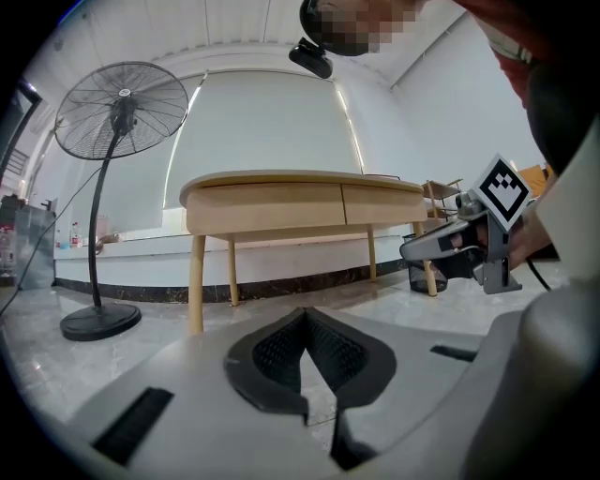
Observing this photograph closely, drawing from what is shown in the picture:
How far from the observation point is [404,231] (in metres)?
1.062

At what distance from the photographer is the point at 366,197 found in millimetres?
388

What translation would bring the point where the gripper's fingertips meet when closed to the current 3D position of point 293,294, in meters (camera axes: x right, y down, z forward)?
(-0.045, 0.265, 0.660)

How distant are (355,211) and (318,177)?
5.49 inches

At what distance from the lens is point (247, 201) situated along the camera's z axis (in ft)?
1.026

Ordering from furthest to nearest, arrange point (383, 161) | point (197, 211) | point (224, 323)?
point (383, 161)
point (224, 323)
point (197, 211)

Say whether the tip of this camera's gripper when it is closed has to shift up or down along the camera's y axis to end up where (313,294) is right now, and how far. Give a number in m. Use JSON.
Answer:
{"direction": "down", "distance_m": 0.254}

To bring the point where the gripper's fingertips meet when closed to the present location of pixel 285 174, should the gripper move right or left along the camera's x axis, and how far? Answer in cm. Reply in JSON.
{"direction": "left", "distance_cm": 4.3}

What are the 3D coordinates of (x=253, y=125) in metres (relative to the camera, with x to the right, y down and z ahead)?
(-0.419, -1.015, 1.037)

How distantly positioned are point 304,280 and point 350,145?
1368 millimetres

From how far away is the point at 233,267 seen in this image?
2.112ft

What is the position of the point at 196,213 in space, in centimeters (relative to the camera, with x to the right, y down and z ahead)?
(-24.1, -5.9, 28.4)

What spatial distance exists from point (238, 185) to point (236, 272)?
561 millimetres

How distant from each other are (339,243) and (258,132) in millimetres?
1144

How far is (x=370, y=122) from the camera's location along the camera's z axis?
1.136 metres

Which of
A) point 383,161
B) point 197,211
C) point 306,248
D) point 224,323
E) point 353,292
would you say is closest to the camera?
point 197,211

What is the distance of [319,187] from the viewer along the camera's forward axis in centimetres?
35.5

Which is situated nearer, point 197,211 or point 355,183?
point 197,211

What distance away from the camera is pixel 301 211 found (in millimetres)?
340

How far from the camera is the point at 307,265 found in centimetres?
82.5

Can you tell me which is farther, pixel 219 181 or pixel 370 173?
pixel 370 173

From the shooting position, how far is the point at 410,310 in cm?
40.4

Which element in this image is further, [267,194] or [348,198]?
[348,198]

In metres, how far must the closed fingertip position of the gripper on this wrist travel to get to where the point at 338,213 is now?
0.295

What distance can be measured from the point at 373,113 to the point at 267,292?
201.0cm

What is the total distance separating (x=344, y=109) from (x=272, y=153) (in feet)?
3.947

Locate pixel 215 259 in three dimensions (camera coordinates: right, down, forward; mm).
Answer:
(-472, 114, 714)
